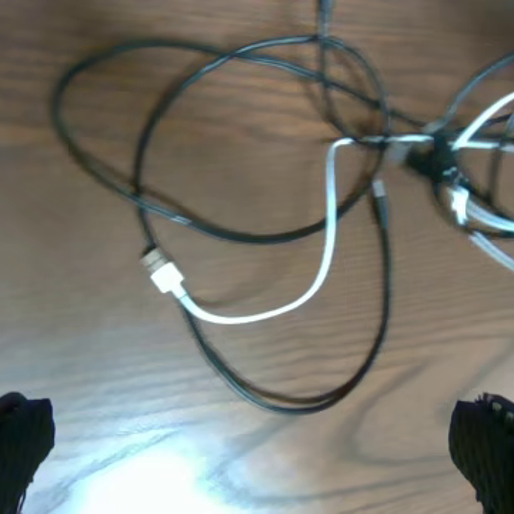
Prompt: Find the left/right offset of the small white plug located at column 163, row 271 relative to the tips of the gripper.
Options: left: 5.8 centimetres | right: 5.8 centimetres
Response: left: 5.8 centimetres

Prompt: How far ahead along the tool axis is the small white plug located at column 163, row 271 from the TCP?
Options: 64.1 centimetres | 34.9 centimetres | 19.0 centimetres | 10.4 centimetres
Response: 19.0 centimetres

